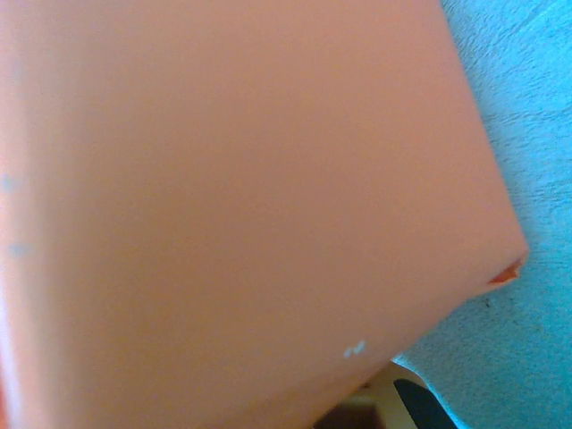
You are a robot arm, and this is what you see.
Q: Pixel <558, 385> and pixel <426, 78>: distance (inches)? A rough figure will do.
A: 2 inches.
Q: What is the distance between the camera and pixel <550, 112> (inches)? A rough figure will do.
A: 2 inches.
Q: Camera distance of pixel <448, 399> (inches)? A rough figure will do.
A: 3 inches.
